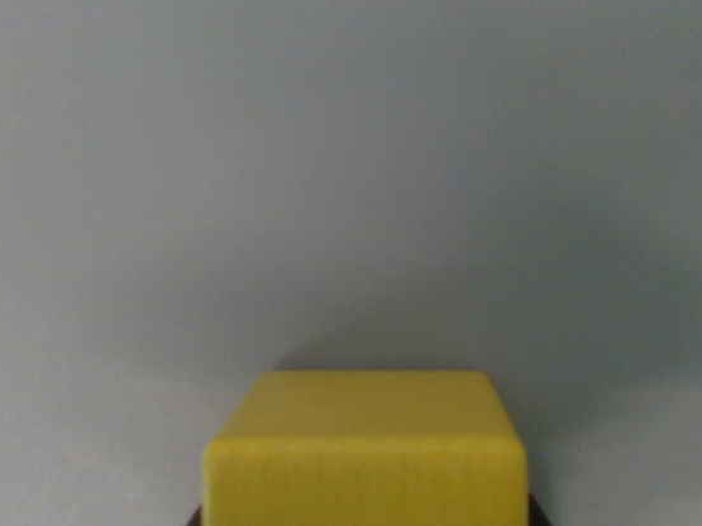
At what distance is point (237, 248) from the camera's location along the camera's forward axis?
0.145 meters

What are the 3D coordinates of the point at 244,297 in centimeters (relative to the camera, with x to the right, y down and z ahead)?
(-2.0, 0.7, 14.6)

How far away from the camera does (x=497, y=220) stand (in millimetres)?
141

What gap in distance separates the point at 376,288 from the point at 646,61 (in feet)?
0.205

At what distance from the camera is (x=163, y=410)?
5.91 inches

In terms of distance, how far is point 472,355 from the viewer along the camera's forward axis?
0.144m

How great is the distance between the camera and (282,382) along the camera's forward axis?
0.445 ft

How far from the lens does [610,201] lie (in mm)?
139

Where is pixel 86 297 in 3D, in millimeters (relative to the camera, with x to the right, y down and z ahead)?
(-50, 7, 148)

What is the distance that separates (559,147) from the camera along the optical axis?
0.138 metres

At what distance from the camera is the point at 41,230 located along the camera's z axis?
0.147 metres

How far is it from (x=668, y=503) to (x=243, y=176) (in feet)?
0.328

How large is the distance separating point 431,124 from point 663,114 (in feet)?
0.133

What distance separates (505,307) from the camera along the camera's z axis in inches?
5.61

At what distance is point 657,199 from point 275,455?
8.3 centimetres

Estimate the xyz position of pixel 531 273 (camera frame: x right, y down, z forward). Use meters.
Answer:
(0.033, 0.002, 0.141)

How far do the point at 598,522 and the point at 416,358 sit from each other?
0.152 feet

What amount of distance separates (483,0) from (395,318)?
2.33 inches
